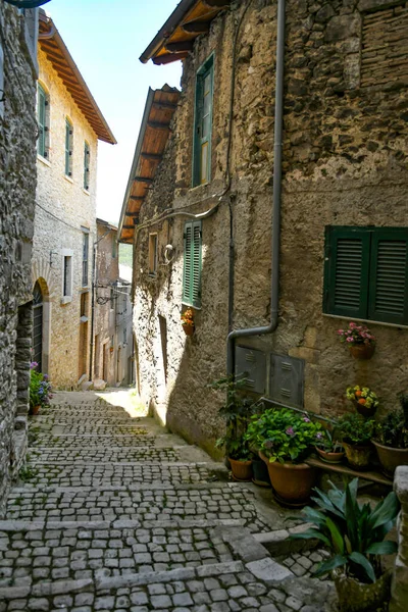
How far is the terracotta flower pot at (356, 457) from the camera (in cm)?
420.7
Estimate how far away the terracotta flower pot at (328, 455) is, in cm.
432.4
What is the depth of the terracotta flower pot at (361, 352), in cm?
434.4
